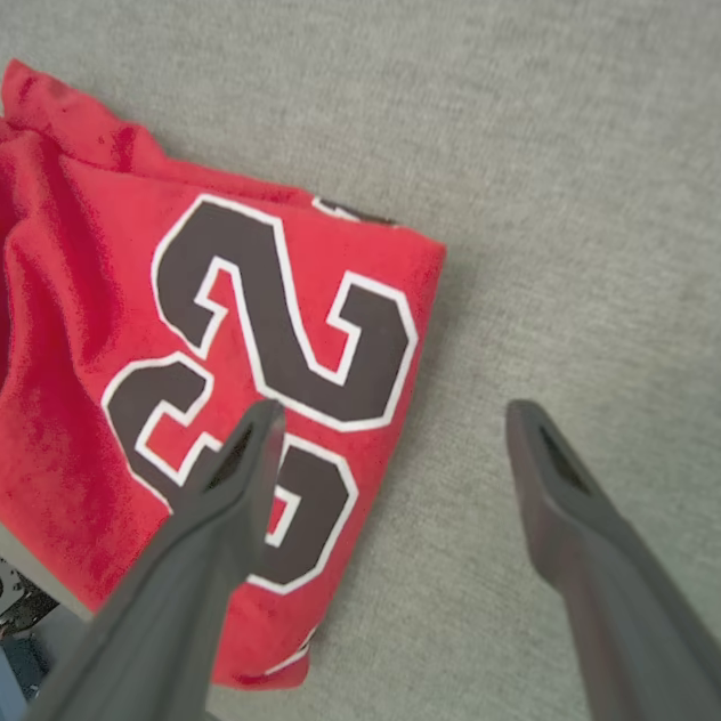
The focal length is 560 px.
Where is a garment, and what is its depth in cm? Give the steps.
Position in the image: (100, 289)
Opposite edges: (26, 546), (189, 164)
Size in the image = √((189 − 26)² + (546 − 164)²) = 415 px
True size ≈ 13.5 cm
Distance = focal length × true size / size in the image = 560 × 13.5 / 415 = 18.2 cm
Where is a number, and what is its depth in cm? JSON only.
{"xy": [223, 240], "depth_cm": 16.1}
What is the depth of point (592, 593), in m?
0.07
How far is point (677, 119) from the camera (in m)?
0.15
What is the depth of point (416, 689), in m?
0.18
